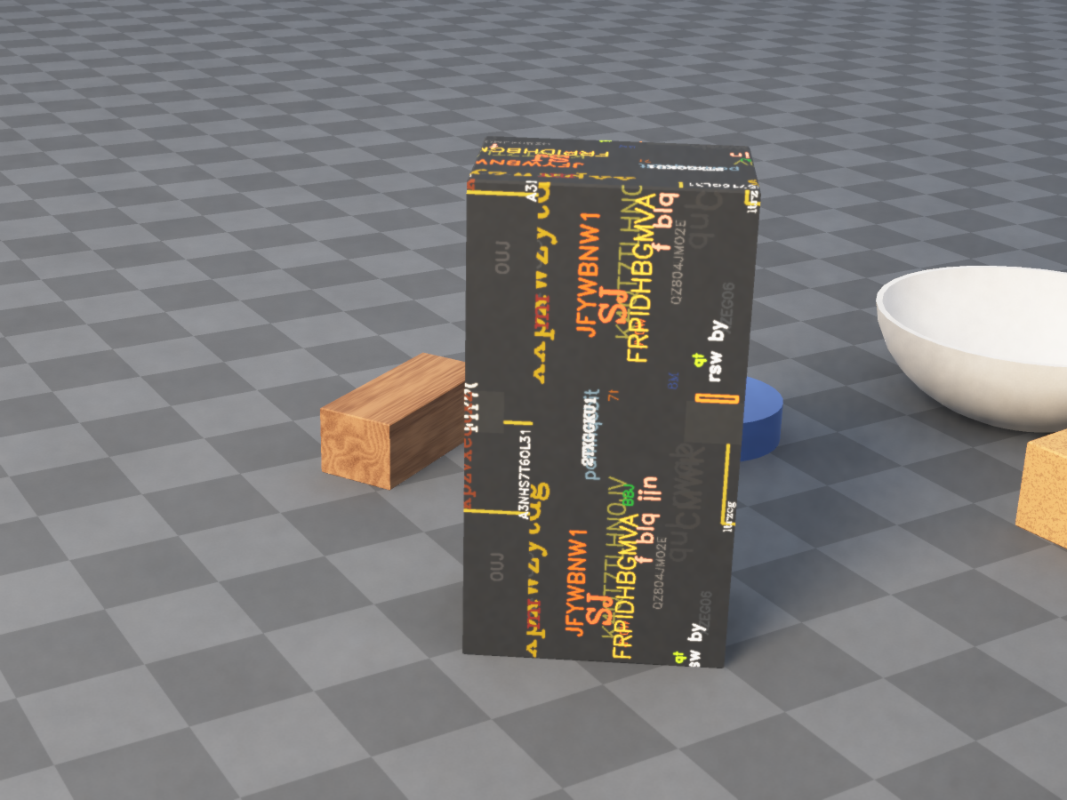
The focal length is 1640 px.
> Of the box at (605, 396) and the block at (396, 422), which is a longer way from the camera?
The block
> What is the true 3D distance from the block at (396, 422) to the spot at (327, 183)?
~51.9cm
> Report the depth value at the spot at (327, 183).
~118.1cm
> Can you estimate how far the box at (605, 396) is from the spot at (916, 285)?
~35.8cm
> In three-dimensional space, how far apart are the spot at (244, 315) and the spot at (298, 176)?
~30.9cm
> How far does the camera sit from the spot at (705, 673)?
~57.3cm
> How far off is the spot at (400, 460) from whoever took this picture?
~70.7cm
